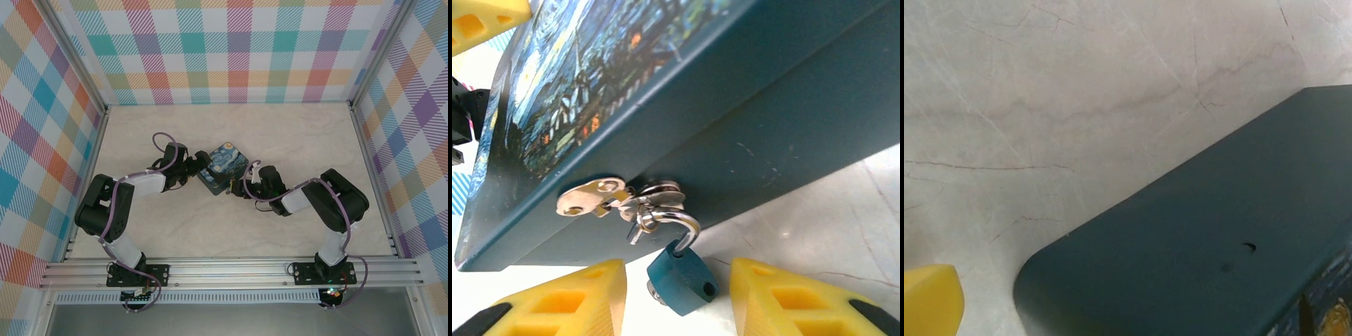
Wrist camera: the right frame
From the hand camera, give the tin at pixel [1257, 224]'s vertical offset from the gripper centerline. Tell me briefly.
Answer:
Roughly 0.9 cm up.
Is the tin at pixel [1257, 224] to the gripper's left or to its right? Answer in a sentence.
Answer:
It's right for the tin at pixel [1257, 224].
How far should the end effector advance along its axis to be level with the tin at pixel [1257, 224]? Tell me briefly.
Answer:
About 1.1 cm along the axis.
